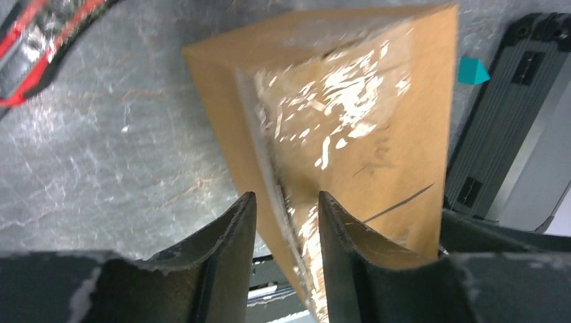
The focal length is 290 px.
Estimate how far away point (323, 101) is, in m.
0.129
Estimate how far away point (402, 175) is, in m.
0.172
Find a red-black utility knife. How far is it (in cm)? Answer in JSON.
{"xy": [44, 23], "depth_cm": 17.9}
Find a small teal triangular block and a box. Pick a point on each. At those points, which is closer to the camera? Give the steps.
Small teal triangular block: at (473, 73), depth ≈ 39.1 cm
Box: at (324, 83), depth ≈ 12.6 cm
Depths: 12.6 < 39.1
Answer: box
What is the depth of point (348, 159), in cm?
14.9
